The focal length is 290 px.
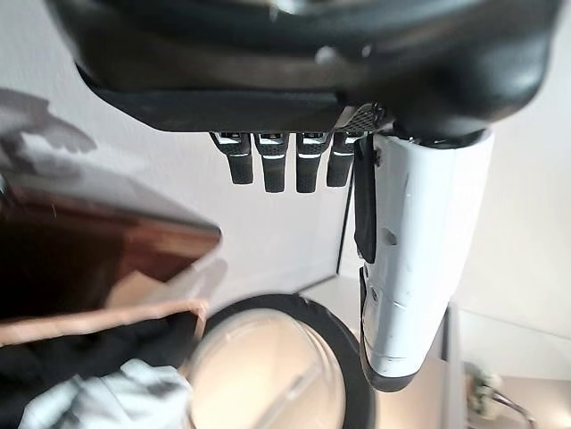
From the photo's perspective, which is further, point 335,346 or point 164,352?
point 335,346

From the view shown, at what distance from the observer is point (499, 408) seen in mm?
1161

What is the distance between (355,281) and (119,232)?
1.50 meters

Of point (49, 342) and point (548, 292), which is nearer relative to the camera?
point (49, 342)

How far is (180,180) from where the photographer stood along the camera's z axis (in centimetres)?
77.5

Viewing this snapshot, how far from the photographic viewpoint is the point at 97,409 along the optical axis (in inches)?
11.48

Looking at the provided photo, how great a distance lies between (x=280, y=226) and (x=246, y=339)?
0.60 meters

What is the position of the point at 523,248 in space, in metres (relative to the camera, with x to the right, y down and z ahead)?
(0.976, 0.156, 1.195)

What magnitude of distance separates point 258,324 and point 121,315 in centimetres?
34.7

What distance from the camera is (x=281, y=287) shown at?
131.3 cm

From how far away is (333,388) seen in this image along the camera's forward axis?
0.49 metres

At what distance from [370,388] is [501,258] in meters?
1.09

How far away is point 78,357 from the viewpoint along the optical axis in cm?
26.6

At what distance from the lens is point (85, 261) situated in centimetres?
36.8

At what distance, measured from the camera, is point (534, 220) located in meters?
1.15

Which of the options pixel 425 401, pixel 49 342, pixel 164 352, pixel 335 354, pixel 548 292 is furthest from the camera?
pixel 548 292

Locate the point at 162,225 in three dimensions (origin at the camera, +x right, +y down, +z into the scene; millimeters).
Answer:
(-180, 20, 397)

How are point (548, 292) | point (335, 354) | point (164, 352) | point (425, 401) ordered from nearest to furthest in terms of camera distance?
1. point (164, 352)
2. point (335, 354)
3. point (425, 401)
4. point (548, 292)

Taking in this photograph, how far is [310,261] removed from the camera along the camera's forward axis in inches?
58.58

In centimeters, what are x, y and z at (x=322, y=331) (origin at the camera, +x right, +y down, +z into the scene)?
(6.4, 25.1, 59.7)

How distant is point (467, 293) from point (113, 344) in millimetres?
1464

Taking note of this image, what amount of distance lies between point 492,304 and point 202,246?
55.01 inches

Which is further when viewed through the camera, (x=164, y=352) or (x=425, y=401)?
(x=425, y=401)
